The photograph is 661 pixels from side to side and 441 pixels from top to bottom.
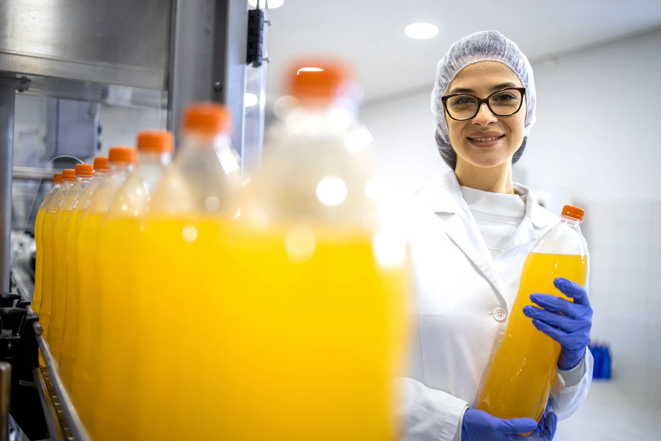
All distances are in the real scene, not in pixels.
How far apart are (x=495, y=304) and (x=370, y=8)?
95.5 inches

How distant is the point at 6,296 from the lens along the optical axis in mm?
688

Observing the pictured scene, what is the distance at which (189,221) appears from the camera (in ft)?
1.12

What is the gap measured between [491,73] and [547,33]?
2507mm

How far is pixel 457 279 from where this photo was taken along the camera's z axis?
1.16 metres

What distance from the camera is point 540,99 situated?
12.5ft

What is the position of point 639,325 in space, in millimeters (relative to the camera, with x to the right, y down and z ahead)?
(2182, 743, 3334)

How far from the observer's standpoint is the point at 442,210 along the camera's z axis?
4.23ft

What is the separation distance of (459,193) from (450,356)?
47 centimetres

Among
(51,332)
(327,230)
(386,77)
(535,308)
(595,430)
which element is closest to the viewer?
(327,230)

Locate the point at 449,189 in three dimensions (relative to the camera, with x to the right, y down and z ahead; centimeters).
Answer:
(34, -9, 134)

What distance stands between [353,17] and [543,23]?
1.25m

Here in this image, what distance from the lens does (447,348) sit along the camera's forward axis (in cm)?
109

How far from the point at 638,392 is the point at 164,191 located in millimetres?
3895

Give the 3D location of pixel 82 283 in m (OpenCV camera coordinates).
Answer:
(-0.25, 0.06, 0.47)

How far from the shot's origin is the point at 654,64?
125 inches

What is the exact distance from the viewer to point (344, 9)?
9.90ft

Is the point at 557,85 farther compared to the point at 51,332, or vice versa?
the point at 557,85

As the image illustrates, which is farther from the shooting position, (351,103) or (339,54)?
(339,54)

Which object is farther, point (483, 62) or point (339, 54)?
point (339, 54)

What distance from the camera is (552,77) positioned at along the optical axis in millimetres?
3781

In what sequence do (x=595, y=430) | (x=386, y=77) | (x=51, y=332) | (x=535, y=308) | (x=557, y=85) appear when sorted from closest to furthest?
(x=51, y=332)
(x=535, y=308)
(x=595, y=430)
(x=557, y=85)
(x=386, y=77)

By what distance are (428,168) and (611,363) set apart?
240 centimetres
